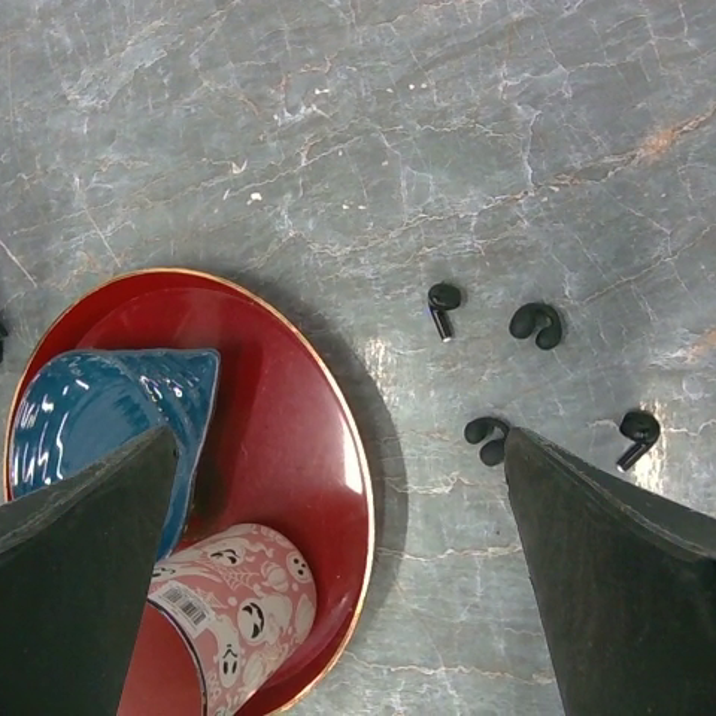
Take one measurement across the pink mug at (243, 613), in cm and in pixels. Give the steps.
Real size ≈ 7.9 cm
Opposite edges: (206, 538), (272, 672)
Apparent size = √((272 - 206)² + (672 - 538)²) = 149 px
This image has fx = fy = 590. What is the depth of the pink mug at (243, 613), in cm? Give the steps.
Depth = focal length × real size / apparent size = 590 × 7.9 / 149 = 31.3 cm
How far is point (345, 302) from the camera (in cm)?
35.4
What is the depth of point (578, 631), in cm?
10.3
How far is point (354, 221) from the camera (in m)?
0.350
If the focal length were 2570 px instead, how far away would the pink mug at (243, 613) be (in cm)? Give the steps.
Depth = focal length × real size / apparent size = 2570 × 7.9 / 149 = 136.3 cm
